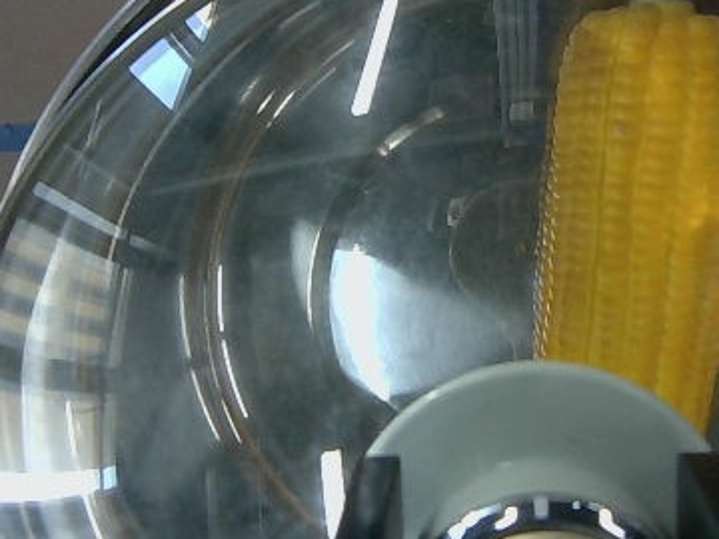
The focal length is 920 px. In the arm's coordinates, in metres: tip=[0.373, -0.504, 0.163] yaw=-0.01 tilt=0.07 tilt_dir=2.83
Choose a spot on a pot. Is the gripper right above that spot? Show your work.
Pot: at (260, 232)
Where the gripper would land: (538, 504)
Gap right in the picture: about -0.077 m
Gap up in the picture: about 0.033 m
Picture right, in the arm's axes = (cos(yaw), sin(yaw)) = (cos(-0.01), sin(-0.01)) = (1.000, -0.010)
Picture up, in the arm's axes = (-sin(yaw), cos(yaw)) = (0.010, 1.000)
Move = gap right * picture right + gap up * picture up = -0.077 * (1.000, -0.010) + 0.033 * (0.010, 1.000) = (-0.077, 0.034) m
New position = tip + move = (0.373, -0.504) + (-0.077, 0.034) = (0.296, -0.470) m
Length of the move = sqrt((-0.077)^2 + 0.034^2) = 0.084 m
Lined up (within 0.02 m)? 0.084 >= 0.02, so no
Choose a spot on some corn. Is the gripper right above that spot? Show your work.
Corn: at (652, 118)
Where the gripper would land: (538, 504)
Gap right in the picture: about 0.027 m
Gap up in the picture: about 0.064 m
Picture right, in the arm's axes = (cos(yaw), sin(yaw)) = (cos(-0.01), sin(-0.01)) = (1.000, -0.010)
Picture up, in the arm's axes = (-sin(yaw), cos(yaw)) = (0.010, 1.000)
Move = gap right * picture right + gap up * picture up = 0.027 * (1.000, -0.010) + 0.064 * (0.010, 1.000) = (0.028, 0.064) m
New position = tip + move = (0.373, -0.504) + (0.028, 0.064) = (0.401, -0.440) m
Length of the move = sqrt(0.028^2 + 0.064^2) = 0.070 m
Lined up (within 0.02 m)? 0.070 >= 0.02, so no
